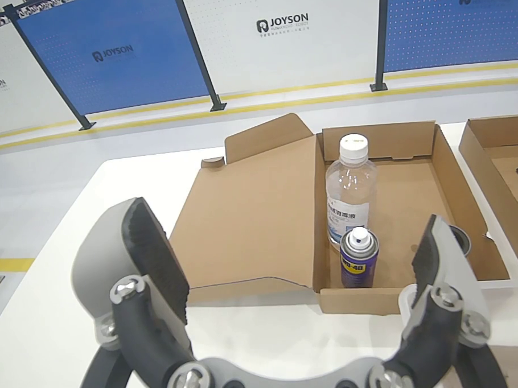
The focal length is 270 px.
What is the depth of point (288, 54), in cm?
224.8
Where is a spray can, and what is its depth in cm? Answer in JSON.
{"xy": [360, 256], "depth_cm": 29.8}
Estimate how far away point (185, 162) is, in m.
0.632
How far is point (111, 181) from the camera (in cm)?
62.7
